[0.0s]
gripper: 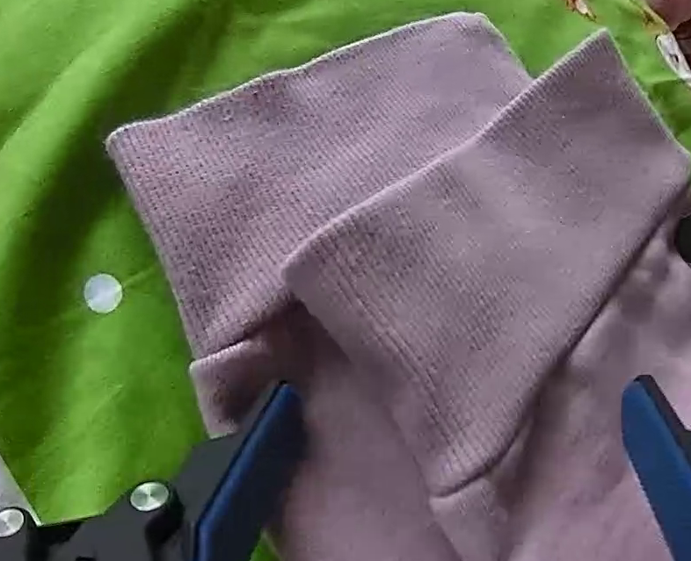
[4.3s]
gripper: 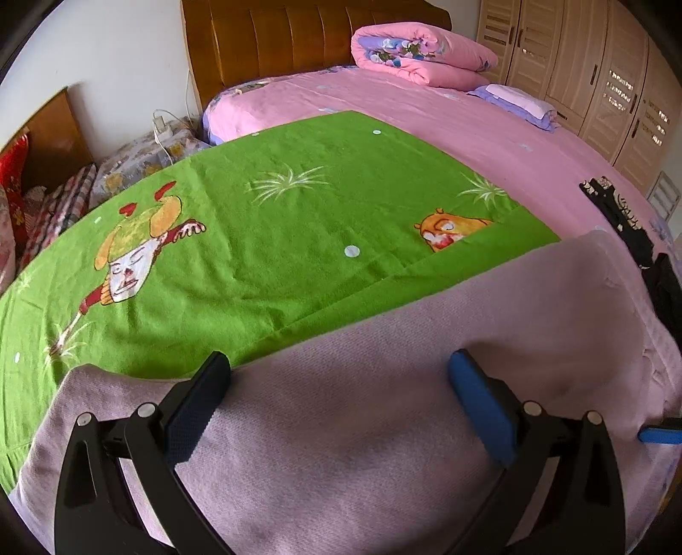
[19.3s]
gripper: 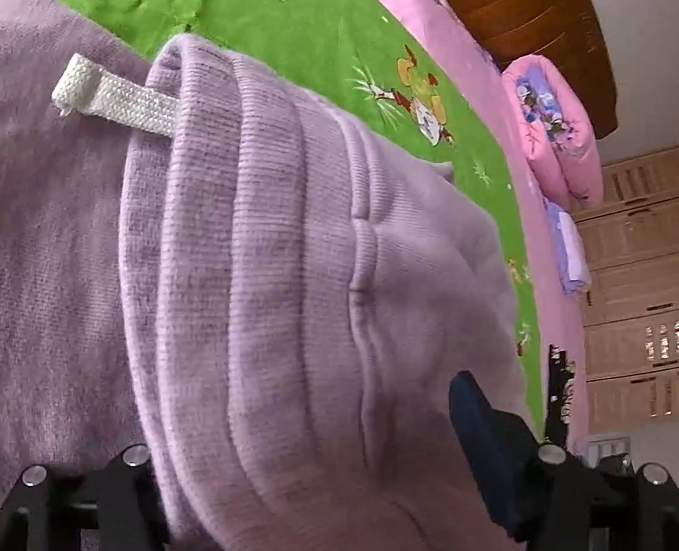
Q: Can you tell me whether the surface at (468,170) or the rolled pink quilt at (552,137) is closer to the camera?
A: the surface at (468,170)
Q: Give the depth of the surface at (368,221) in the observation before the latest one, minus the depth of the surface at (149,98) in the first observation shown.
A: 45 millimeters
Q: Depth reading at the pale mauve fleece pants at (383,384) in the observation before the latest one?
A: about 106 millimeters
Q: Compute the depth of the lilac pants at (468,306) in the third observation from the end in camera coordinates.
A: about 119 millimeters
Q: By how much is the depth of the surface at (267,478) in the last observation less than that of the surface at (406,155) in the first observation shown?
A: 59 millimeters
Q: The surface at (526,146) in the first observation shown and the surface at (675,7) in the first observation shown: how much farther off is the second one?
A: about 588 millimeters
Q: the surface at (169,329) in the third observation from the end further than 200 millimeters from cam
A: no
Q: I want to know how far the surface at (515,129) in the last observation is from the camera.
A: about 1221 millimeters
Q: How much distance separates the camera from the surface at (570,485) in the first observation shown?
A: about 113 millimeters
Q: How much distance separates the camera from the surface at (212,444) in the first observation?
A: about 92 millimeters
